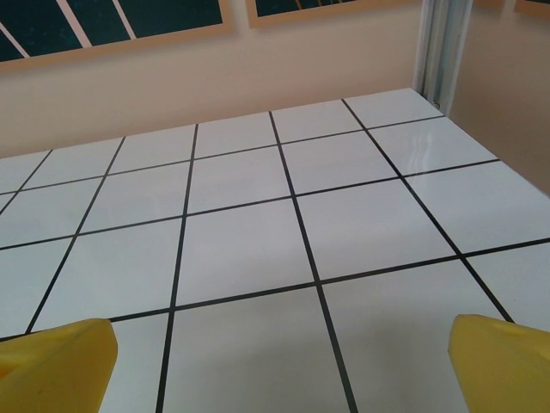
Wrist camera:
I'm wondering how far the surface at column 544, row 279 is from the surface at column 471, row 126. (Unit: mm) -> About 280 millimeters
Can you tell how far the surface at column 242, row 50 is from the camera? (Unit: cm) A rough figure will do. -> About 43 centimeters
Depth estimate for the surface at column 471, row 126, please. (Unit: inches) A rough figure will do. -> About 17 inches
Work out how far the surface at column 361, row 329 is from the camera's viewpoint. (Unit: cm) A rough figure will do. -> About 20 centimeters
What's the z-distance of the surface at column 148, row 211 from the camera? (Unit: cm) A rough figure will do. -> About 32 centimeters
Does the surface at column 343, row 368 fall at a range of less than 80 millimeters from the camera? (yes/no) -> No
